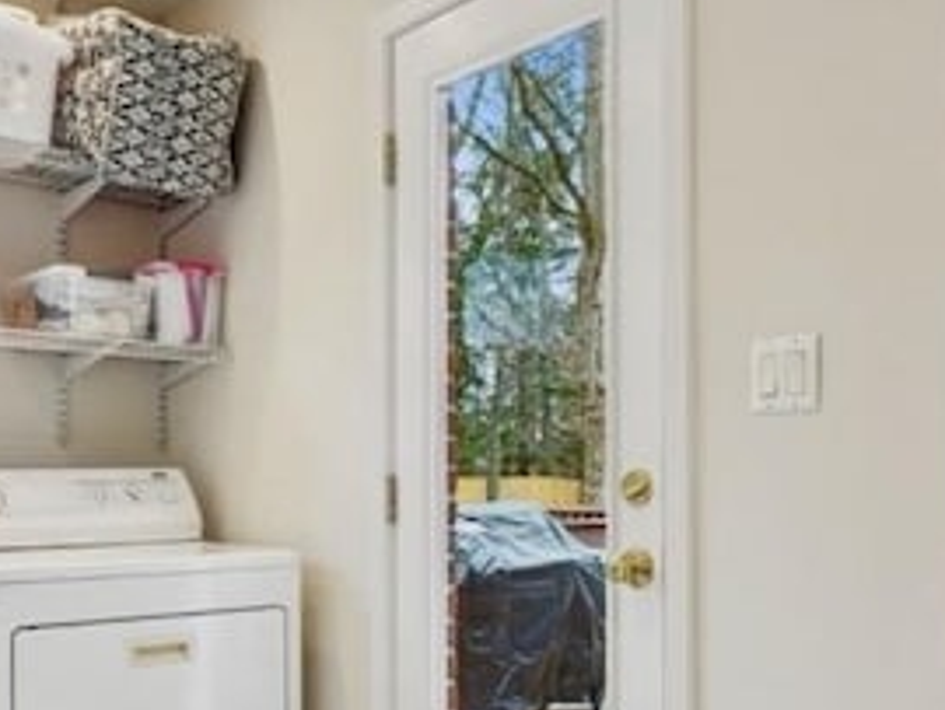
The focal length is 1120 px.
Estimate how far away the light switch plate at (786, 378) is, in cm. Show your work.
Edges: (785, 334), (785, 414)
Actual size ≈ 12.3 cm
Size in the image = 414 - 334 = 80 px
Depth = focal length * actual size / size in the image = 1120 * 12.3 / 80 = 172.2 cm
